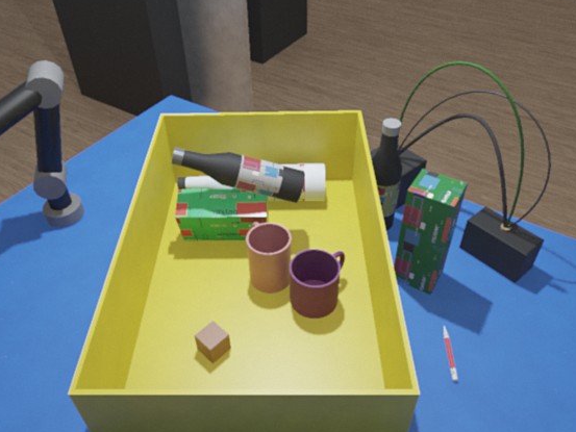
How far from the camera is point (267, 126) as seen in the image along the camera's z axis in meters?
1.05

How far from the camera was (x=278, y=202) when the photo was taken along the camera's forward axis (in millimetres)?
1085

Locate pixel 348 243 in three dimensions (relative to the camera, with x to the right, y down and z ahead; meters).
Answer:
(0.115, 0.052, 0.997)

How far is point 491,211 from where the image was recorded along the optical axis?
3.118ft

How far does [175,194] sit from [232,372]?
1.474ft

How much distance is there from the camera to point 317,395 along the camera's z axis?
594 millimetres

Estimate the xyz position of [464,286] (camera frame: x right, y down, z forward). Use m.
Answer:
(0.307, 0.124, 0.921)

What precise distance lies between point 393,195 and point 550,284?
1.017 ft

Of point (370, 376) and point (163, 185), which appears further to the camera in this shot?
point (163, 185)

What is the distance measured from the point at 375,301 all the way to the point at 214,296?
27.6 cm

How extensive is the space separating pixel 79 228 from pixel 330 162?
53.5 cm

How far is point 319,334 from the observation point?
33.36 inches

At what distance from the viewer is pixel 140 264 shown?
0.86 m

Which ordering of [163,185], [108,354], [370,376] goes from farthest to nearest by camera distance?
1. [163,185]
2. [370,376]
3. [108,354]

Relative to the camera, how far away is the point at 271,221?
41.08 inches

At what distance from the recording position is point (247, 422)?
2.097 ft

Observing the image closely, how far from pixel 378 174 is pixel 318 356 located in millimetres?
335

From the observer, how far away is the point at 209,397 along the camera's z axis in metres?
0.60

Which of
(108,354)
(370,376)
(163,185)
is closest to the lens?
(108,354)

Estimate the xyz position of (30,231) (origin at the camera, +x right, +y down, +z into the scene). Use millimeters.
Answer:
(-518, 32, 1033)

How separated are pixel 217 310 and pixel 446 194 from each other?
418 mm

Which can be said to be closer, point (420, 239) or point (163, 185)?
point (420, 239)
